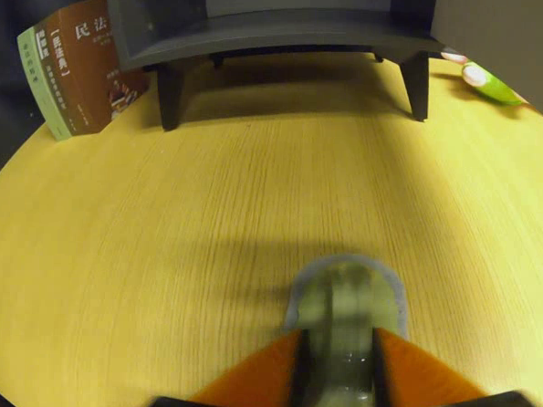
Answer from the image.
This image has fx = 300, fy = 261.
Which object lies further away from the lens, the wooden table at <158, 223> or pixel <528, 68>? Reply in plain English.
In this photo, of the wooden table at <158, 223> and pixel <528, 68>, the more distant one is the wooden table at <158, 223>.
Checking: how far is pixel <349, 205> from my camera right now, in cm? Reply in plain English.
Pixel <349, 205> appears at a camera distance of 23.2 cm.
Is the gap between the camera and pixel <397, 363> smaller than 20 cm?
yes
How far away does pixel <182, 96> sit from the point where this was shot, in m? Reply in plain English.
Pixel <182, 96> lies at roughly 0.431 m from the camera.
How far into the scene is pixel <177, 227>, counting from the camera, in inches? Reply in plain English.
The camera sees pixel <177, 227> at a depth of 9.8 in.
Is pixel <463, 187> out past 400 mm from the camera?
no
